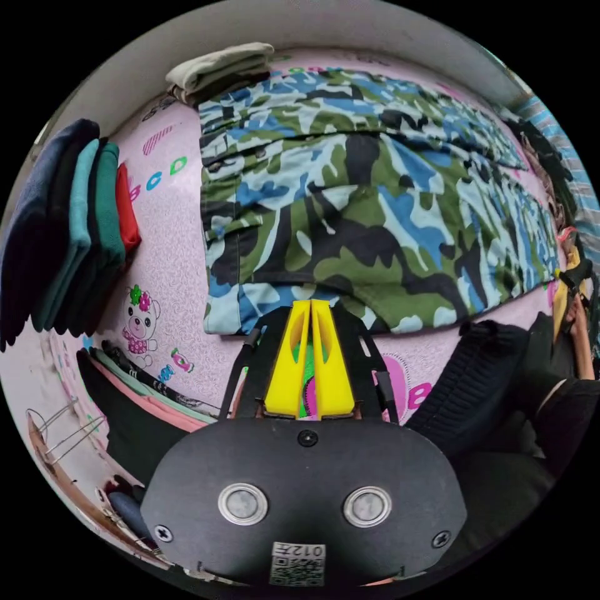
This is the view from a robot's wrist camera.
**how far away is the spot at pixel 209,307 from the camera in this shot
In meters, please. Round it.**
0.21 meters

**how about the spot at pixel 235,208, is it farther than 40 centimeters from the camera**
no

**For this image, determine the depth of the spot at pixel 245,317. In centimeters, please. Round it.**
20 centimeters

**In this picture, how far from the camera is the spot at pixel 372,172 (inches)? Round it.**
8 inches

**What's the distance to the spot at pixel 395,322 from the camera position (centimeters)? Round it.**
20 centimeters

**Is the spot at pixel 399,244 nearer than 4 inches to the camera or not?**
no

